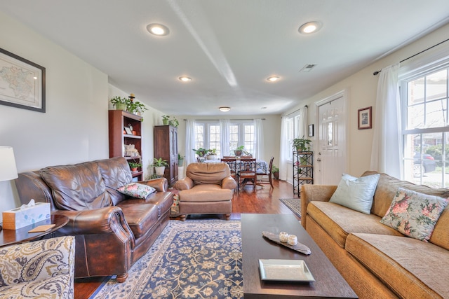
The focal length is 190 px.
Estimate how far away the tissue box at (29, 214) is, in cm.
139.4
